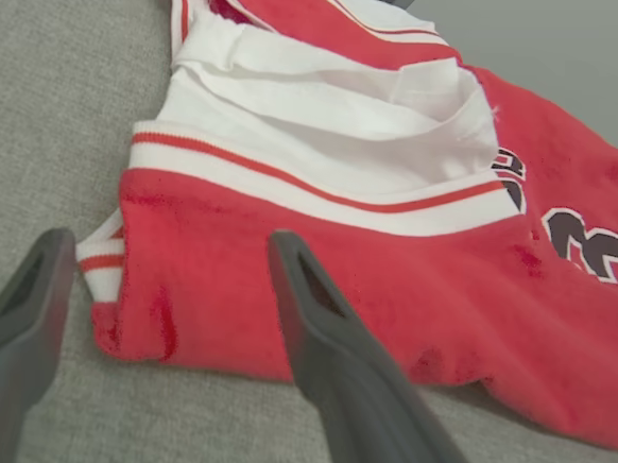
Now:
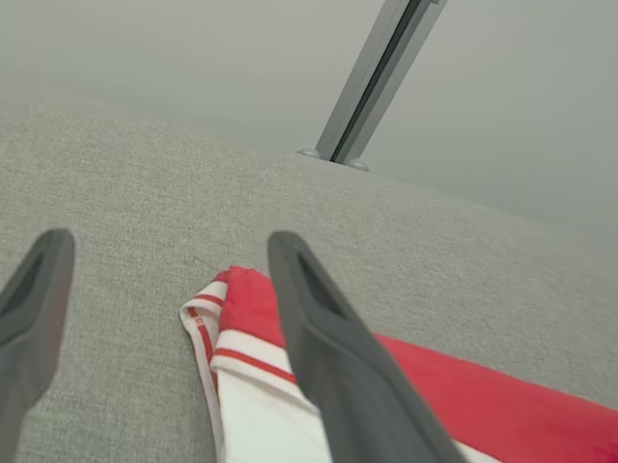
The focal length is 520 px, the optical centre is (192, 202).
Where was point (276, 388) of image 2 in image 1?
hidden
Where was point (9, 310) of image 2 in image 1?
on the gripper
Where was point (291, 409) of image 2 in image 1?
hidden
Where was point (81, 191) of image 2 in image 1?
out of view
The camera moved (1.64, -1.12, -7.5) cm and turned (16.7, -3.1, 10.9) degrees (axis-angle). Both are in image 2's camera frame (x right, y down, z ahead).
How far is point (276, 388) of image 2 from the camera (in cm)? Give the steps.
Match in image 1: hidden, so can't triangulate
Depth ≈ 19.0 cm
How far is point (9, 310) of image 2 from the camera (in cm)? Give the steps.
Match in image 1: it moves with the camera, so can't triangulate
Depth ≈ 8.2 cm
